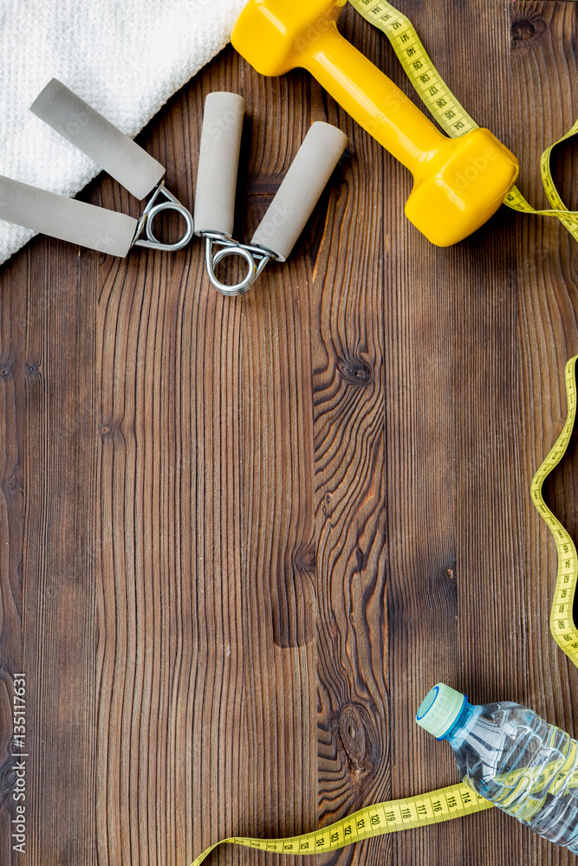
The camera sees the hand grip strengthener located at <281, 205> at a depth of 56.3 cm.
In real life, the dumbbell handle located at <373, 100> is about 10.8 cm long.
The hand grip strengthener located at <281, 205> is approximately 7.8 cm in width.
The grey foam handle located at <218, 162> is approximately 2.5 cm in width.
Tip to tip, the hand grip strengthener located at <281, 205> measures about 12.6 cm.
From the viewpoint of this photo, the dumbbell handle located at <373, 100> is 55.9 cm away.
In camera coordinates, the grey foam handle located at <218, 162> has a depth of 56.4 cm.
